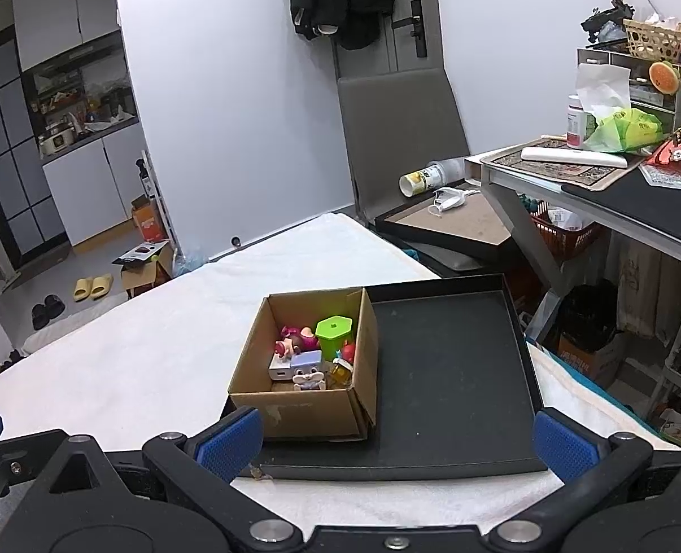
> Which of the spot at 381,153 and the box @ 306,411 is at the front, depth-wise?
The box @ 306,411.
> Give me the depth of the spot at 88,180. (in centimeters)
255.7 centimeters.
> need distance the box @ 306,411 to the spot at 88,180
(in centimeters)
287.1 centimeters.
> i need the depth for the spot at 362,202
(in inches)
45.6 inches.
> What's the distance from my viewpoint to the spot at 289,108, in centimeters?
184.3 centimeters.
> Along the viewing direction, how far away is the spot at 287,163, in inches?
77.2 inches.
